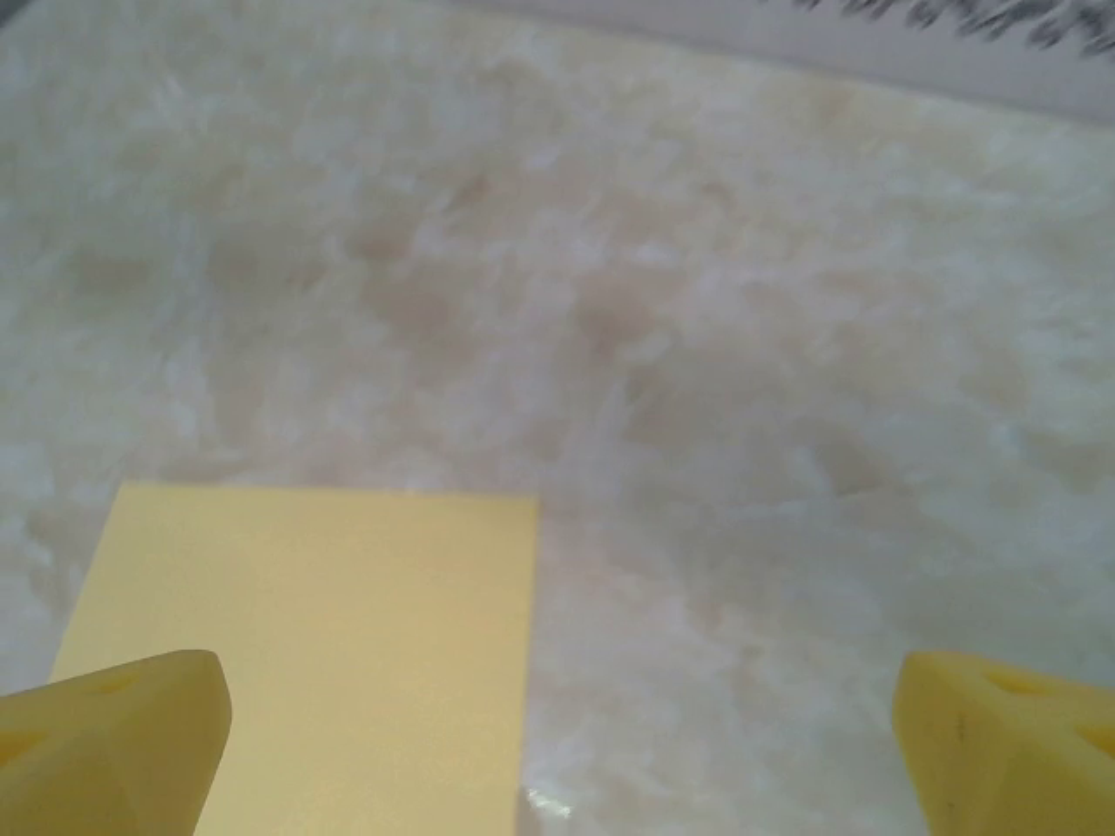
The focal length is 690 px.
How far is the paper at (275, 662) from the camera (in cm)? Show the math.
Physical size ≈ 18.7 cm
Edges: (58, 655), (525, 672)
Size in the image = √((525 − 58)² + (672 − 655)²) = 467 px
Depth = focal length × physical size ÷ size in the image = 690 × 18.7 ÷ 467 = 27.6 cm
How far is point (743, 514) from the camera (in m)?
0.287
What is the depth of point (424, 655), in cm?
26.5
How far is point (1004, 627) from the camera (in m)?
0.263
